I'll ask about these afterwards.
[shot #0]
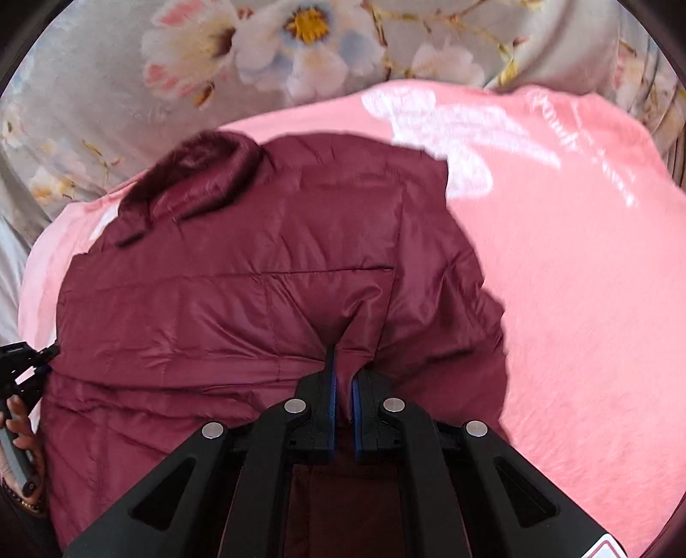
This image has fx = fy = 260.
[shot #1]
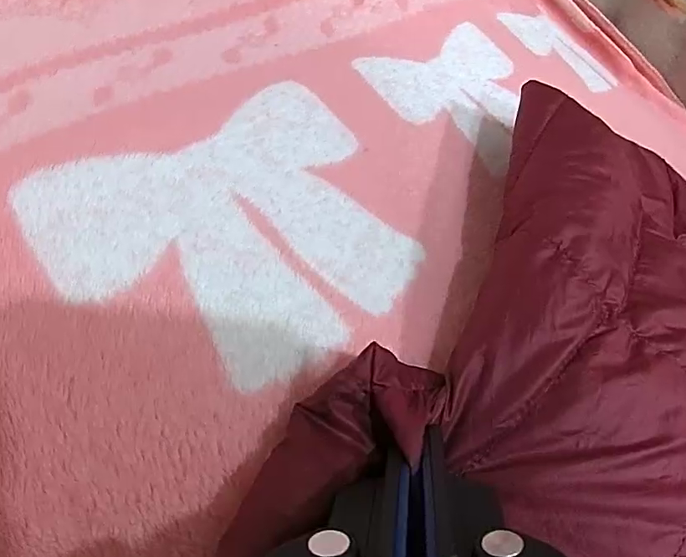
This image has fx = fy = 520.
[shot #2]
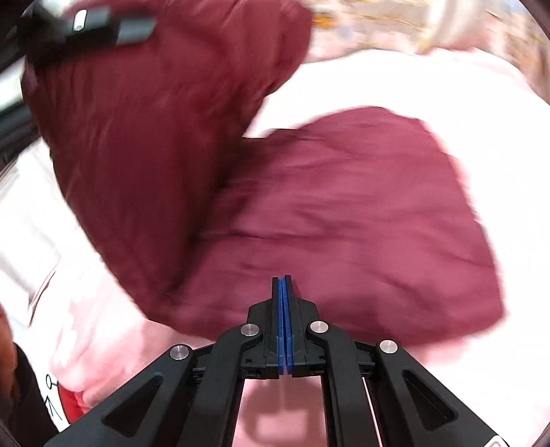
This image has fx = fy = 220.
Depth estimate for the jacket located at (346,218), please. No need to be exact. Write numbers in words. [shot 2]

one hundred fifty-four millimetres

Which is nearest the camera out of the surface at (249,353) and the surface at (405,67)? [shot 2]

the surface at (249,353)

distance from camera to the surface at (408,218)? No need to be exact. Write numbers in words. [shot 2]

one hundred thirty-nine millimetres

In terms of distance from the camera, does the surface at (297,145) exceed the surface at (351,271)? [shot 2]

yes

